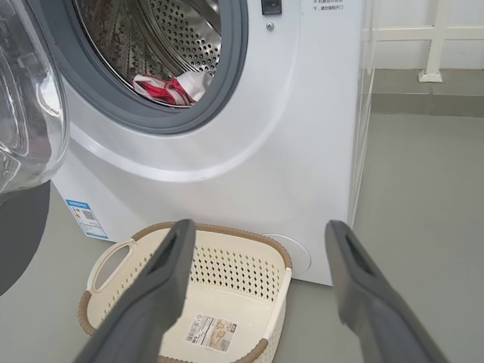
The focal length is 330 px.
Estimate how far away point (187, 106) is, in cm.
54.8
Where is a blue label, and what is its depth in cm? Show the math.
Location: (85, 216)
Edges: (74, 199), (98, 238)
Size in pixels = sqrt((98 - 74)**2 + (238 - 199)**2) = 46 px
Actual size ~ 10.7 cm
Depth = focal length * actual size / size in pixels = 330 * 10.7 / 46 = 76.8 cm
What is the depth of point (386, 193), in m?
0.79
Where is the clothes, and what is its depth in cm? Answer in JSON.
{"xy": [168, 88], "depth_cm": 55.8}
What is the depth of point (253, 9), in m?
0.37
